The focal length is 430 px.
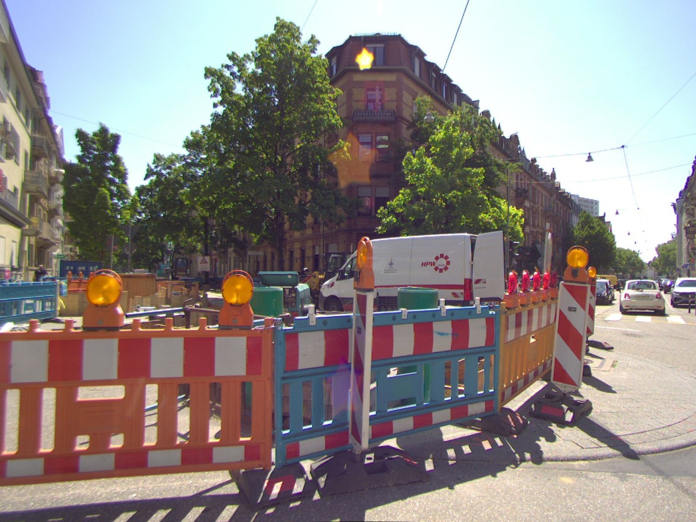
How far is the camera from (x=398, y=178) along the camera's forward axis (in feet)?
101

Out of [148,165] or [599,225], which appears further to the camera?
[599,225]

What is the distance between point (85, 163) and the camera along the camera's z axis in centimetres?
3494

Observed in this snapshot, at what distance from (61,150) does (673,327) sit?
70.0 meters

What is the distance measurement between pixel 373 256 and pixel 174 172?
37.2 metres

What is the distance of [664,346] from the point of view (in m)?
8.71

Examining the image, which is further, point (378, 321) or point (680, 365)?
point (680, 365)

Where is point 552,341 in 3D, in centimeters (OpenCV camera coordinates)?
(255, 96, 524)

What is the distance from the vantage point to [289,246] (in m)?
40.9

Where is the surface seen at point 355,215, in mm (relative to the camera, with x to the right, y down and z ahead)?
(529, -2747, 27230)

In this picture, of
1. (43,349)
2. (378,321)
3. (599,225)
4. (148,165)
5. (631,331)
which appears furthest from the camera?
(599,225)

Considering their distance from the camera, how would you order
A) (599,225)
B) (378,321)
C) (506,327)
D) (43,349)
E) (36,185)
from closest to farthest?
1. (378,321)
2. (506,327)
3. (43,349)
4. (36,185)
5. (599,225)

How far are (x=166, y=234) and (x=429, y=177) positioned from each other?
36057 millimetres

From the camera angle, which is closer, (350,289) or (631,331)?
(631,331)

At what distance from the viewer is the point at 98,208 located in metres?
32.6

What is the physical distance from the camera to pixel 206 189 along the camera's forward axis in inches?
1007

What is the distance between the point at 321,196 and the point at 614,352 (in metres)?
19.2

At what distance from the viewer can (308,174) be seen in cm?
2978

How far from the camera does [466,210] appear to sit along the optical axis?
21.0 metres

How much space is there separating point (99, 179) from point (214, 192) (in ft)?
35.1

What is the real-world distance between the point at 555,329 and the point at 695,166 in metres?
65.1

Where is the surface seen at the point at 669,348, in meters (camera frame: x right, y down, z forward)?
(6.54, 1.71, 8.43)

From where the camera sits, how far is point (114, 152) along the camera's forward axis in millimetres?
34873
